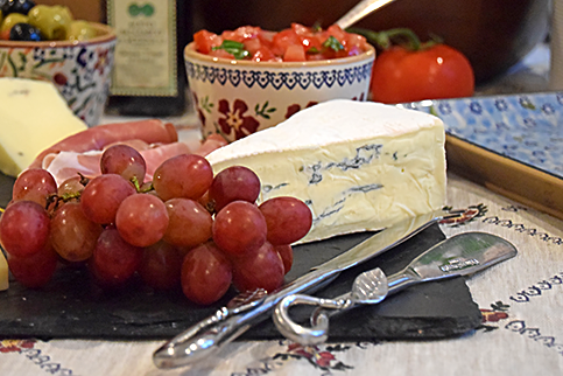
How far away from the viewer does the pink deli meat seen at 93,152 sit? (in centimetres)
I'd say 61.6cm.
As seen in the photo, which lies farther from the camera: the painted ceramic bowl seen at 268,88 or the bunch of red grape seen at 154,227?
That would be the painted ceramic bowl.
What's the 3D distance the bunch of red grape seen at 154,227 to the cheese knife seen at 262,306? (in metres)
approx 0.058m
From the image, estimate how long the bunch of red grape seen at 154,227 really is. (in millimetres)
137mm or so.
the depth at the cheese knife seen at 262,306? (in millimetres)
Around 458mm.
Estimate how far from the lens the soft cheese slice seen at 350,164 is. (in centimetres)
It's roughly 56.1cm from the lens.
